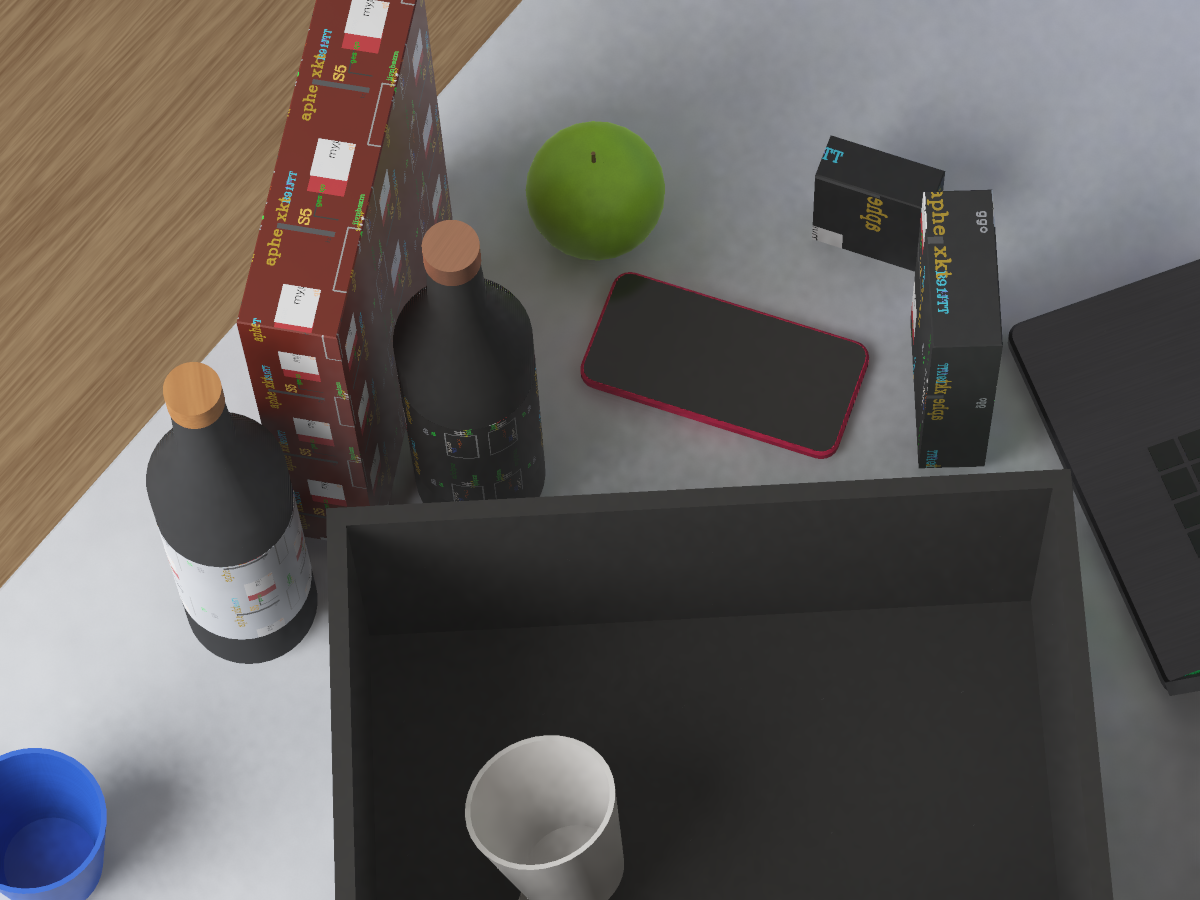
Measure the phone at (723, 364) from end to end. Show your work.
Real size ≈ 15.8 cm
Edges: (597, 324), (853, 405)
Size in pixels = sqrt((853 - 597)^2 + (405 - 324)^2) = 269 px
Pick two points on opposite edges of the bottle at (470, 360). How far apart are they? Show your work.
Real size ≈ 7.4 cm
Edges: (397, 368), (534, 354)
Size in pixels = sqrt((534 - 397)^2 + (368 - 354)^2) = 138 px
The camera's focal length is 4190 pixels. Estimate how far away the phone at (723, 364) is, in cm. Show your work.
Depth = focal length * real size / size in pixels = 4190 * 15.8 / 269 = 246.1 cm
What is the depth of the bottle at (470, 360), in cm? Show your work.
Depth = focal length * real size / size in pixels = 4190 * 7.4 / 138 = 224.7 cm
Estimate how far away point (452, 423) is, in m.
2.280
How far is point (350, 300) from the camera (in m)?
2.177
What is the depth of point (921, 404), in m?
2.387
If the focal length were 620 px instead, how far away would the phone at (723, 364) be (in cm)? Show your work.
Depth = focal length * real size / size in pixels = 620 * 15.8 / 269 = 36.4 cm
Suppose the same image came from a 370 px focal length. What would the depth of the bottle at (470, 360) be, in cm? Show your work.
Depth = focal length * real size / size in pixels = 370 * 7.4 / 138 = 19.8 cm
